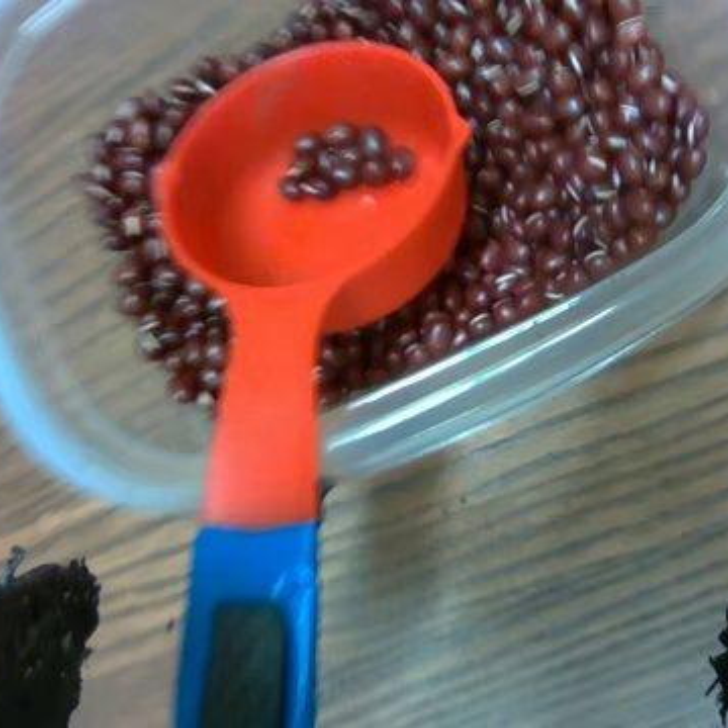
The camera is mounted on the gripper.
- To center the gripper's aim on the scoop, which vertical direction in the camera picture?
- up
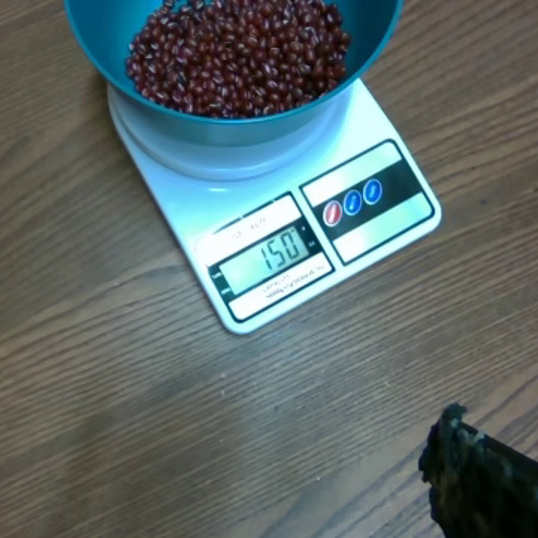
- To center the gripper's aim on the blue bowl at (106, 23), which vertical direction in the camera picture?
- up
